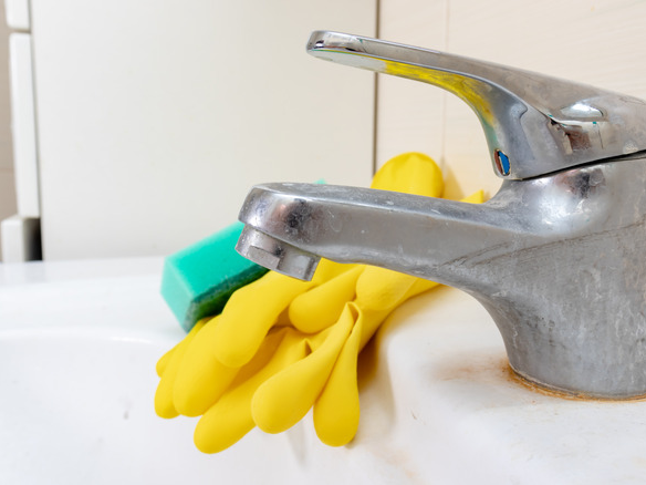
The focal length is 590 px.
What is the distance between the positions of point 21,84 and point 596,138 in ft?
1.87

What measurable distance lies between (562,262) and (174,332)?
30 centimetres

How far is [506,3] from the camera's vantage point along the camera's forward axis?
0.41m

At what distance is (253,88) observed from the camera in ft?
2.13

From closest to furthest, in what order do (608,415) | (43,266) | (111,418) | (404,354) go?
(608,415), (404,354), (111,418), (43,266)

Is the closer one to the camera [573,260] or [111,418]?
[573,260]

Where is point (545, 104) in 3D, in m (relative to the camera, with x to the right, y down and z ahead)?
(0.08, -0.05, 0.21)

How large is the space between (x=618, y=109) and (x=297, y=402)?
0.17 meters

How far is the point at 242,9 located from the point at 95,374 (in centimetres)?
41

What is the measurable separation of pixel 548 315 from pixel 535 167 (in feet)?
0.18

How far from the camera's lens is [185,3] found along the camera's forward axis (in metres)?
0.62

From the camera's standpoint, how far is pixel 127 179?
638 millimetres

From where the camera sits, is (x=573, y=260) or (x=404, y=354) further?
(x=404, y=354)

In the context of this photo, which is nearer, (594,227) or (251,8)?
(594,227)

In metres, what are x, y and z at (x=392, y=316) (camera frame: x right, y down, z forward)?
(0.04, 0.04, 0.34)

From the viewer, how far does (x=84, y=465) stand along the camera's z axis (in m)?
0.41

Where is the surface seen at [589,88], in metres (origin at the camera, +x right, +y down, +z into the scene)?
(0.10, -0.06, 0.22)

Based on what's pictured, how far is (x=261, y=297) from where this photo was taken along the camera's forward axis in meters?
0.32

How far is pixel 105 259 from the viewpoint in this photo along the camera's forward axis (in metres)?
0.63

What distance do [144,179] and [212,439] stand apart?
0.42 metres

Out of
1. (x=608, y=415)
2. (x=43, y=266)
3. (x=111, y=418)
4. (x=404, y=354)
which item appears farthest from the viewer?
(x=43, y=266)

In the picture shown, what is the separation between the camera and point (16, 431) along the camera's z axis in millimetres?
418

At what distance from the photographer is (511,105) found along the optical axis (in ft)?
0.71
